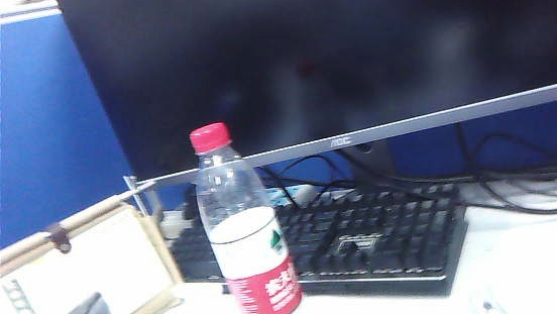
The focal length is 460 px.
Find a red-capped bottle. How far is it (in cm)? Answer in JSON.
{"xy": [236, 211], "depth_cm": 40.8}
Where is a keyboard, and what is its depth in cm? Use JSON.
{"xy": [388, 241], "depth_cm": 48.1}
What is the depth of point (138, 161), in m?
0.641
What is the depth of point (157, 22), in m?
0.564
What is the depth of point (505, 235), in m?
0.505
